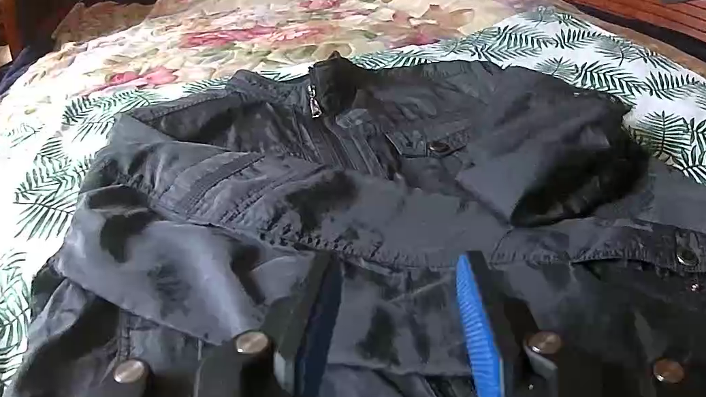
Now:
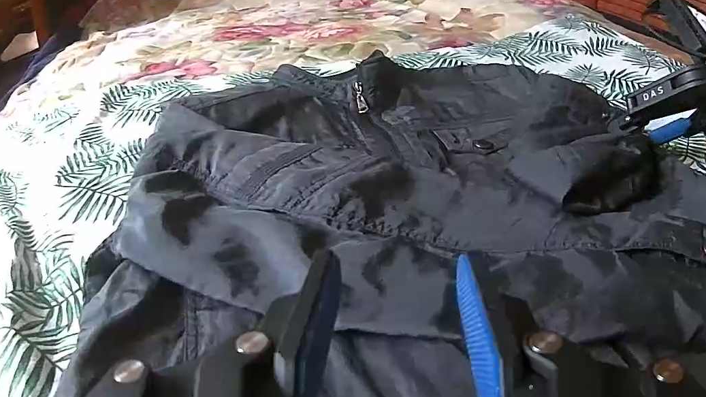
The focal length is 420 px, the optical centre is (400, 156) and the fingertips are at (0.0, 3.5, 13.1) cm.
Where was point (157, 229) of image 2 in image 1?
[95, 246]
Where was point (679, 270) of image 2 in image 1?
[646, 281]
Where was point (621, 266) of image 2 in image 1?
[576, 281]
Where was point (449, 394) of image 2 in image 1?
out of view
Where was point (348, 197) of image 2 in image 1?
[283, 210]
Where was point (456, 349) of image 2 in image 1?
[380, 378]
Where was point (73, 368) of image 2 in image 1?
[13, 386]
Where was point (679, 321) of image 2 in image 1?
[641, 344]
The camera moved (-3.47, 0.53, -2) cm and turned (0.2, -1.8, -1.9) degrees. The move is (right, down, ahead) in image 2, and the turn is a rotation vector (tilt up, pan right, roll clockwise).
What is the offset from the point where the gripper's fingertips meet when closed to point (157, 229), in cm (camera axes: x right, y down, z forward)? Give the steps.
Same point in image 1: (95, 246)
Lens distortion: too large to triangulate
Depth by eye ≈ 25.3 cm
Right of the camera ≈ -16.9 cm
Down from the camera ≈ 5.1 cm
Offset = (right, down, depth) - fingertips = (-16.9, 5.1, 25.3) - (0.0, 3.5, 13.1) = (-16.9, 1.6, 12.2) cm
Between the fingers? no
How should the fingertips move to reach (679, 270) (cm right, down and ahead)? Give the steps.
Same point in image 1: (646, 281)
Lens distortion: too large to triangulate
Depth by eye ≈ 22.7 cm
Right of the camera ≈ 18.6 cm
Down from the camera ≈ 7.6 cm
Offset = (right, down, depth) - fingertips = (18.6, 7.6, 22.7) - (0.0, 3.5, 13.1) = (18.6, 4.1, 9.6) cm
Between the fingers? no
